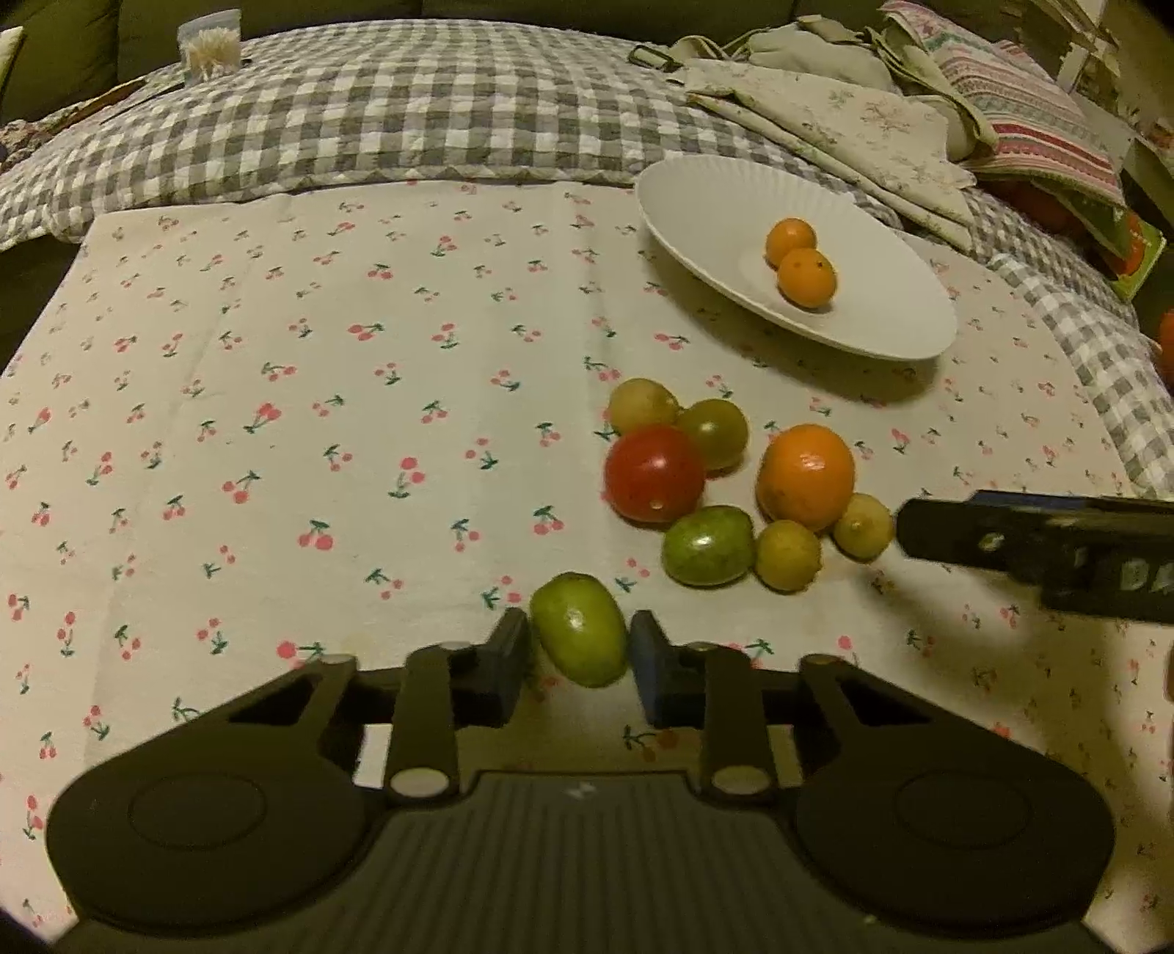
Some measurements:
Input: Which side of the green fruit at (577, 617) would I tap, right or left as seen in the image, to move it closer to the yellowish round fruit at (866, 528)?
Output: Left.
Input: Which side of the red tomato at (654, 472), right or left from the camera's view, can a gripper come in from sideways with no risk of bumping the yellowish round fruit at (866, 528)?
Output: Left.
